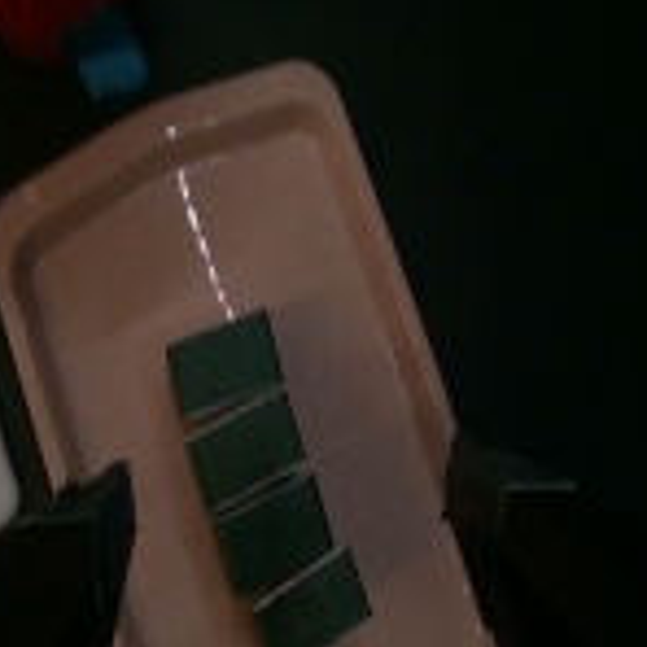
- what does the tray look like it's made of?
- It looks like smooth, slightly shiny plastic.
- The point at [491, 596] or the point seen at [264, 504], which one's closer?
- The point at [491, 596].
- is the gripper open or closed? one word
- Open
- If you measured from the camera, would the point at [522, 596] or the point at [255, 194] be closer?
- The point at [522, 596].
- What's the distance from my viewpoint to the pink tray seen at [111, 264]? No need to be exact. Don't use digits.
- Two hundred seventy-four millimetres.
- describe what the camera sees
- A dim view down past two dark gripper fingers at a pinkish tray holding a row of four dark green blocks, with something red and something blue near the top left corner.
